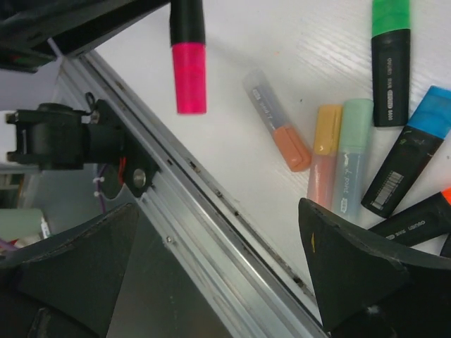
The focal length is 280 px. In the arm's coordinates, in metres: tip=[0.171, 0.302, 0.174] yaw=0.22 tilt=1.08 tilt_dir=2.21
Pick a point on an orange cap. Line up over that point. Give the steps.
Orange cap: pixel (294, 151)
Going straight down, the gripper lands at: (318, 196)
Offset right in the image ≈ -0.017 m
Offset up in the image ≈ 0.045 m
Image right, in the arm's axes = (cos(yaw), sin(yaw)) = (cos(0.22), sin(0.22)) = (0.976, 0.218)
Image up, in the arm's axes = (-sin(yaw), cos(yaw)) = (-0.218, 0.976)
Move = offset right * image right + offset up * image up = -0.017 * (0.976, 0.218) + 0.045 * (-0.218, 0.976) = (-0.026, 0.040) m
Goal = tip + move = (0.171, 0.302) + (-0.026, 0.040) = (0.145, 0.342) m
Length of the move = sqrt((-0.026)^2 + 0.040^2) = 0.048 m
Lined up before moving (within 0.02 m)? 0.048 >= 0.02, so no
